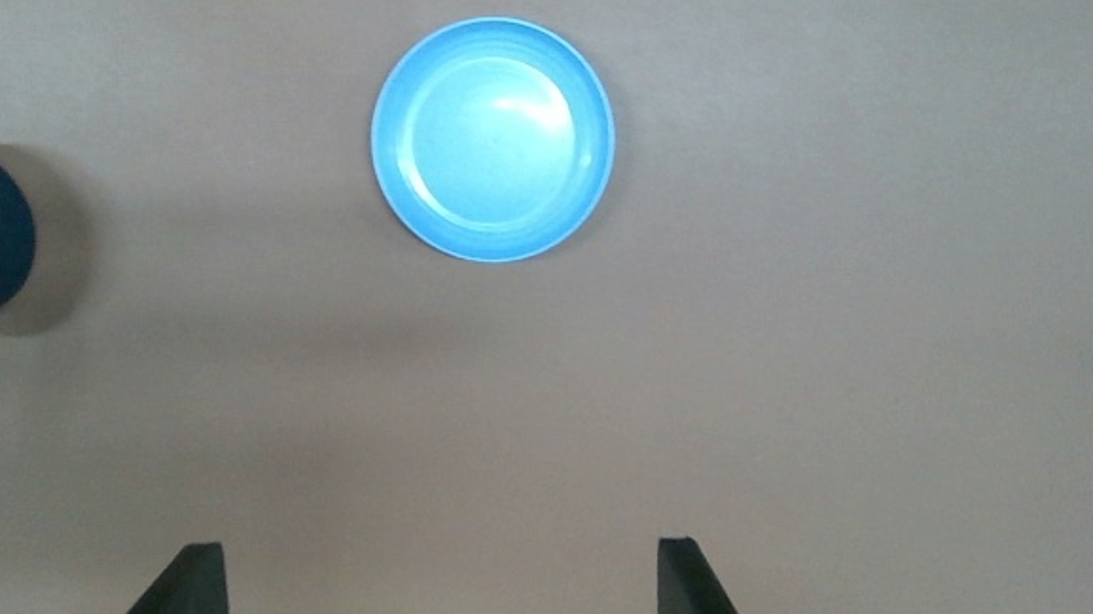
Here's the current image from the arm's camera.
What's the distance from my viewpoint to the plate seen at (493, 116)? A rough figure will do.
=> 61 cm
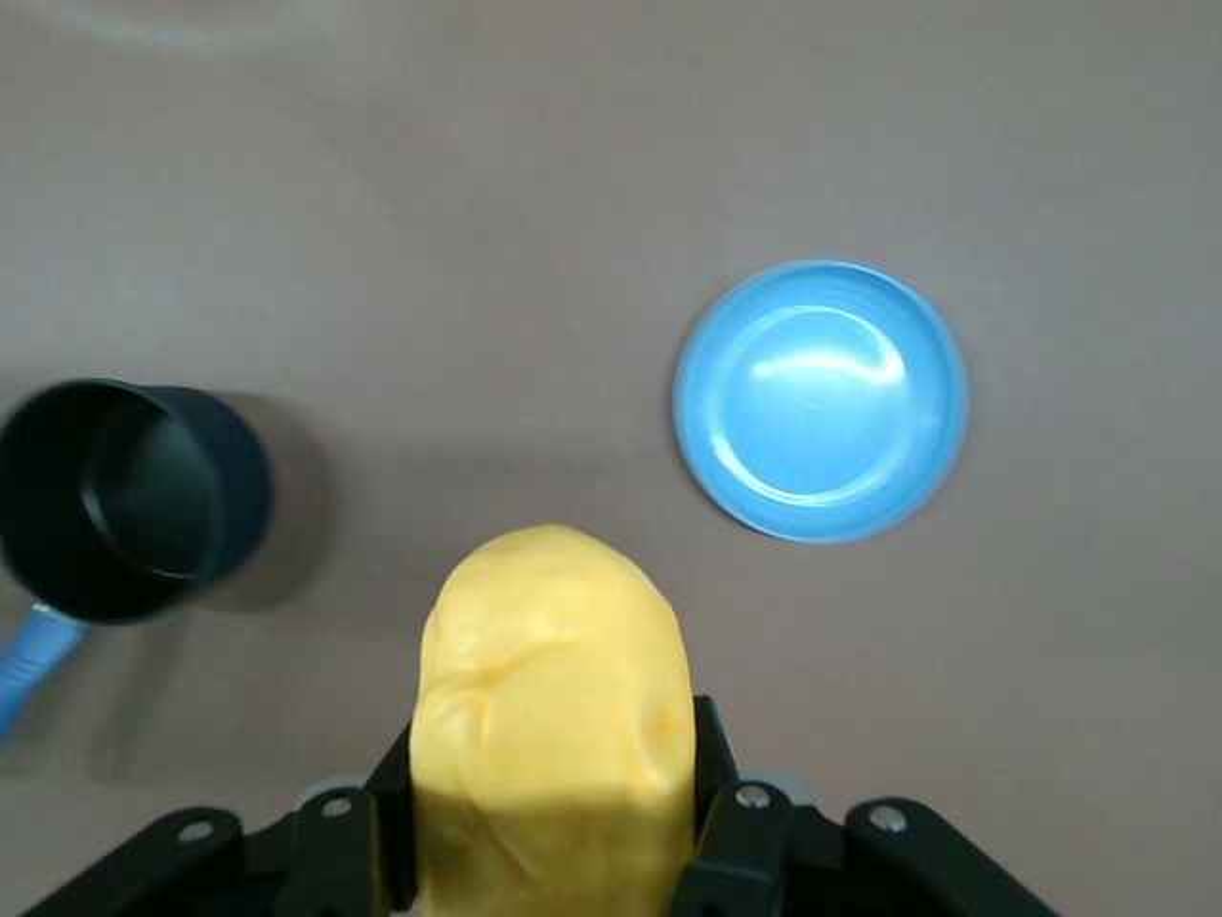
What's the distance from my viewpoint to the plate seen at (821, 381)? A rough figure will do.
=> 53 cm
